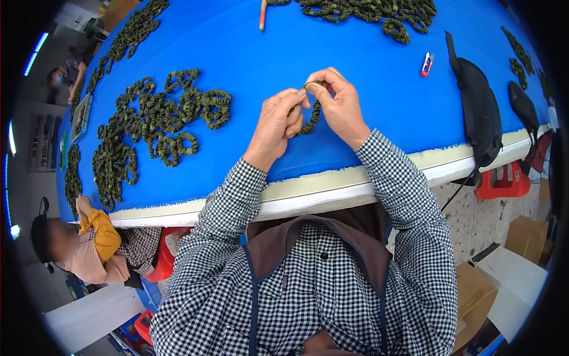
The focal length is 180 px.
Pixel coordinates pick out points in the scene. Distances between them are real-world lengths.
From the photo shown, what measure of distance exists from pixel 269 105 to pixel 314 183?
0.16m

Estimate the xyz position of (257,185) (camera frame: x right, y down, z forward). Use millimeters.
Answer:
(-47, 18, 298)

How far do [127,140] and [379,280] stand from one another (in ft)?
2.46

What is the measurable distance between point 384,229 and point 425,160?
237mm

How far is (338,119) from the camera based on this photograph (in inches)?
9.36

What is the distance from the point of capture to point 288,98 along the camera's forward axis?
0.24 meters

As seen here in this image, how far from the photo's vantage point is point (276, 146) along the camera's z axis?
26.9 cm

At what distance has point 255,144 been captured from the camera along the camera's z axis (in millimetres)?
262

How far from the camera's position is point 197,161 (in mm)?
396

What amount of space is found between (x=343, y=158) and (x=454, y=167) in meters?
0.26

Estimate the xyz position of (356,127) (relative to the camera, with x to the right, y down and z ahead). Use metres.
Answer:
(0.100, -0.066, 0.240)

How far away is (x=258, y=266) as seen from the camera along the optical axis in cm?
21.4

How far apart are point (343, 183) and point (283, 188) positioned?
0.11 metres

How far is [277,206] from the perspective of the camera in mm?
346

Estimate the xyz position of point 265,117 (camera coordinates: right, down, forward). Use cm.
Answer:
(-2.9, -8.1, 25.1)

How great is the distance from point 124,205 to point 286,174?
0.61 metres

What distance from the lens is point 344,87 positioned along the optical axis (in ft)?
0.74

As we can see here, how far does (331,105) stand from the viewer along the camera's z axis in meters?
0.24
